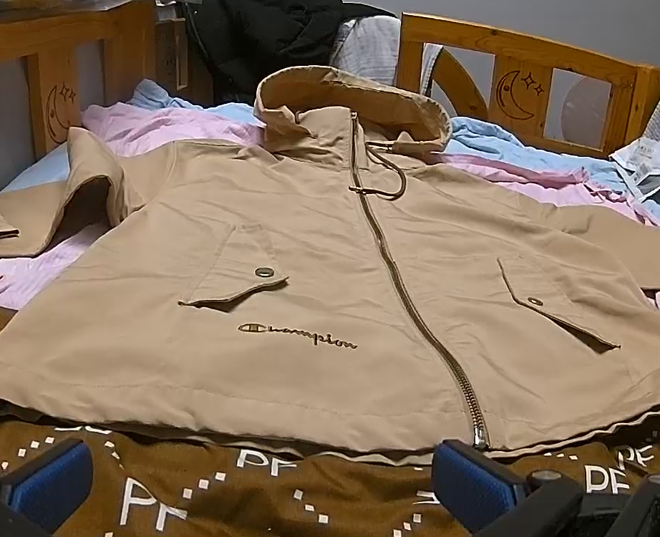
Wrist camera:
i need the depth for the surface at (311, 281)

Depth: 438 millimeters.

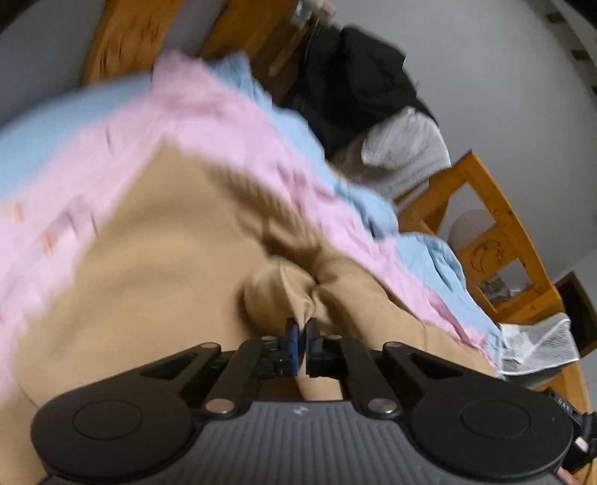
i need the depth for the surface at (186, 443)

Depth: 43 millimeters.

